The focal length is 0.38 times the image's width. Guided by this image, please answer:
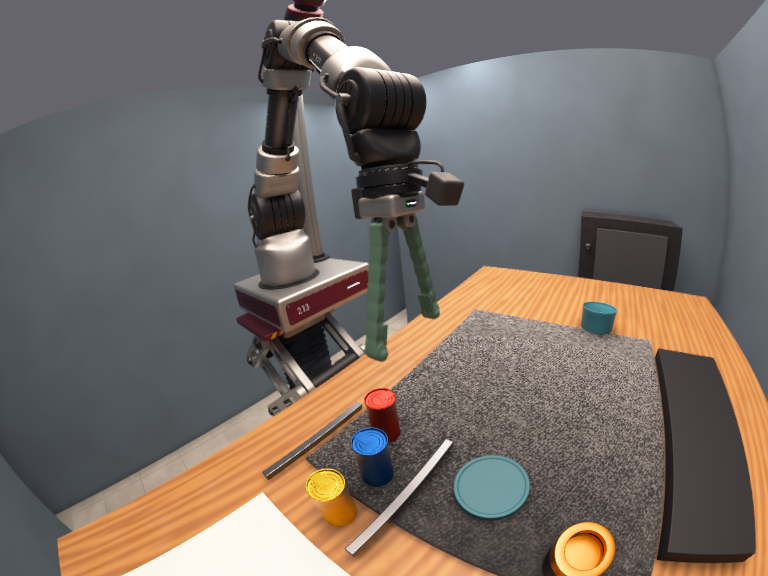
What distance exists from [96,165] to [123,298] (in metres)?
0.634

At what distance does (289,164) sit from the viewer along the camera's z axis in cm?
56.3

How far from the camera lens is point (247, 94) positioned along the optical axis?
1245 mm

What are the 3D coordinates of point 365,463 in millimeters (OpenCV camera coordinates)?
(-23, 220, 316)

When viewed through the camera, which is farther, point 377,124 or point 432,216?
point 432,216

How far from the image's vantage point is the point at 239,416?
1.471 meters

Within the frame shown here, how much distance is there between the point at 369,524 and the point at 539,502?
221 millimetres

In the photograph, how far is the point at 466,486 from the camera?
30.8 cm

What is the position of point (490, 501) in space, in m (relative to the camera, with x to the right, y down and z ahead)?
(0.134, 0.269, 0.278)

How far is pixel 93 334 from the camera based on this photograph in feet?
2.735

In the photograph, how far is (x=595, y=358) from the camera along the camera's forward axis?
19.73 inches

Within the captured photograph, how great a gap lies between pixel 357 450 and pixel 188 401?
1446 mm

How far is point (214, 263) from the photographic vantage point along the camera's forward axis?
4.316ft

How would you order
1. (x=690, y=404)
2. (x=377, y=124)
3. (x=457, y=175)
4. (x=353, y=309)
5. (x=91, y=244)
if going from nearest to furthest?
(x=377, y=124) → (x=690, y=404) → (x=91, y=244) → (x=457, y=175) → (x=353, y=309)

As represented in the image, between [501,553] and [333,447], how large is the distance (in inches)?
11.73

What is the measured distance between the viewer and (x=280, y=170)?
559 millimetres

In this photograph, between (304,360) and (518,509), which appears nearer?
(518,509)

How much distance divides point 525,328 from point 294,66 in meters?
0.783

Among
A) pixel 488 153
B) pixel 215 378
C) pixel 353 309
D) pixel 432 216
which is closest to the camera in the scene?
pixel 215 378

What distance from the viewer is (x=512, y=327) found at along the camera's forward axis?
2.265 ft

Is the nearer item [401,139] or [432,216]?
[401,139]

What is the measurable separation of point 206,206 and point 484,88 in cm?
164.6

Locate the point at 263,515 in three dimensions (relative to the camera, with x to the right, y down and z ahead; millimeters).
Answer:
(-168, 317, 290)
